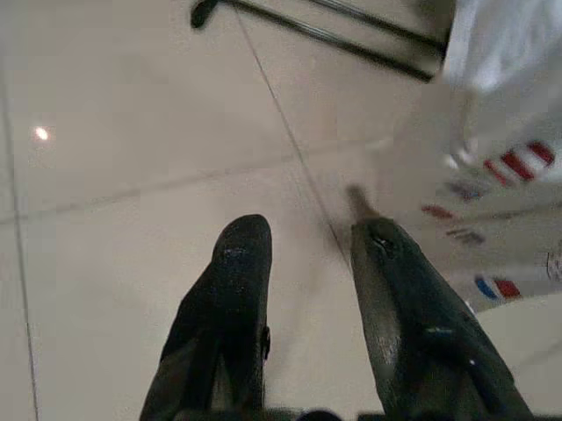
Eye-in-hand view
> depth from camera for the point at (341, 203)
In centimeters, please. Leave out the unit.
85.0
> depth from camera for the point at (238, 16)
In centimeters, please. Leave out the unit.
105.4
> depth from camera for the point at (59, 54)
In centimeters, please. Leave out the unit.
88.4
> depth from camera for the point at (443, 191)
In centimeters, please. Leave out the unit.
45.9
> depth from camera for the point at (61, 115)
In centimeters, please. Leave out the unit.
82.6
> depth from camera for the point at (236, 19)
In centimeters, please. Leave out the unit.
104.5
